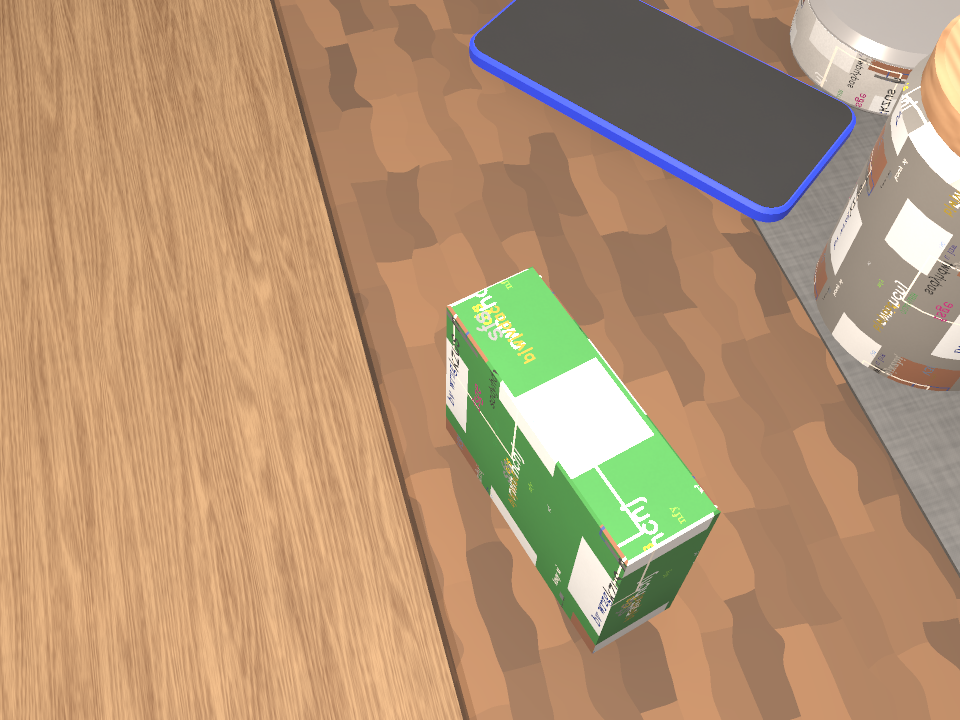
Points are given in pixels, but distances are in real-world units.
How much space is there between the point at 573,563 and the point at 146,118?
4.104ft

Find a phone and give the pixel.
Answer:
(670,97)

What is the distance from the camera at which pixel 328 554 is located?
3.559 ft

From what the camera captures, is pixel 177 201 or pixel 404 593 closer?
pixel 404 593

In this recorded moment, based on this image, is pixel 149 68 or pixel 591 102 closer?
pixel 591 102

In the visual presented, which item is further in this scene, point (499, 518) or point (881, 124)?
point (881, 124)

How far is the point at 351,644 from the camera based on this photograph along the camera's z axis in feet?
3.399

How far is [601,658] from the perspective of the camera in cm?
32.9

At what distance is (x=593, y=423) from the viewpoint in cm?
28.7

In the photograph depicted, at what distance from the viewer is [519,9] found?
47.5cm

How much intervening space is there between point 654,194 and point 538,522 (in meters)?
0.170

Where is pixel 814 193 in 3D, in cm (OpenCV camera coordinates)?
(13.7, -6.8, 43.2)

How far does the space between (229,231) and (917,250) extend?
3.538 ft

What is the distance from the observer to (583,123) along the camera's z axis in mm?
446

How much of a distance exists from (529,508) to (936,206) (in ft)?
0.497

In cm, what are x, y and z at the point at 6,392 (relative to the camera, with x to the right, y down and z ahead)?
(-52.5, 3.6, 117.5)

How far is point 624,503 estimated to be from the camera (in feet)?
0.902

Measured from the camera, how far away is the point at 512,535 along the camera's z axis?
350 millimetres
